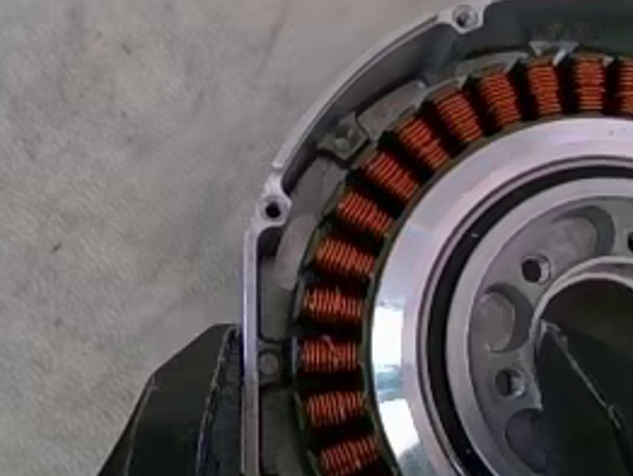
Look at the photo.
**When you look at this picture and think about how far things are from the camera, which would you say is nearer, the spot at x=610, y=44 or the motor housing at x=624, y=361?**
the motor housing at x=624, y=361

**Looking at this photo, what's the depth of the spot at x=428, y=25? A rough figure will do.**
approx. 12cm

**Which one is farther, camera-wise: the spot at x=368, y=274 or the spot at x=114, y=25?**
the spot at x=114, y=25

